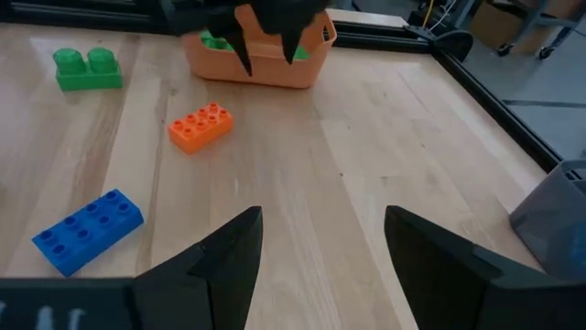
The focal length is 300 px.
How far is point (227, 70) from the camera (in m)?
0.382
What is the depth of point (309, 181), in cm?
31.5
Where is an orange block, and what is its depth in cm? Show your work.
Position in the image: (200, 126)
Endpoints: (174, 143), (227, 110)
Apparent size = √((227 - 174)² + (143 - 110)²) = 62 px
True size ≈ 6.8 cm
Depth = focal length × true size / apparent size = 300 × 6.8 / 62 = 32.9 cm
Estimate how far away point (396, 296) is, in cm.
24.6
